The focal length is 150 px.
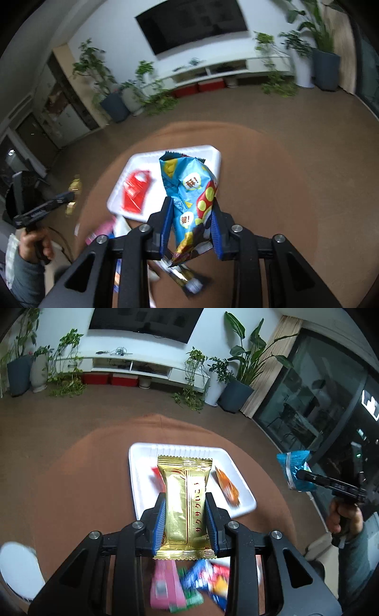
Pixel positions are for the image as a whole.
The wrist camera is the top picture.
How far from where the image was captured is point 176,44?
1.449 m

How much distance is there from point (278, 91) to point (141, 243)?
180.6 cm

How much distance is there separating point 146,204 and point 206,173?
27.8 cm

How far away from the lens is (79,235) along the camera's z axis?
0.341 meters

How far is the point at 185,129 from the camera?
48.6cm

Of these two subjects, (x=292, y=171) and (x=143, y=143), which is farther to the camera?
(x=143, y=143)

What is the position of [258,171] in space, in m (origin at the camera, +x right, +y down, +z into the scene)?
(0.149, 0.017, 0.293)

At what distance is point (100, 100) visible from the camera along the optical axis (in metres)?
2.141

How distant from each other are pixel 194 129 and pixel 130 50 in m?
2.082

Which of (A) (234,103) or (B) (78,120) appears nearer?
(A) (234,103)

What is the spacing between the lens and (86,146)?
238.2 cm

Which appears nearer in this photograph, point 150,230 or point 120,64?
point 150,230

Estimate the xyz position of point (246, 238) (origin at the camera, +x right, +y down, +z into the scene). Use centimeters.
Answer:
(3.1, 4.0, 6.8)

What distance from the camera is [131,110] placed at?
7.008 feet

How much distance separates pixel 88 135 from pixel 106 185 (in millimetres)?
3242

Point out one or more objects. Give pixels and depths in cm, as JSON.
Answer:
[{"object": "blue snack bag", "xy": [189, 199], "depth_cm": 10.3}]

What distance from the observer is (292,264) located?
46mm

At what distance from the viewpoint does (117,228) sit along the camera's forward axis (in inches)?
10.77
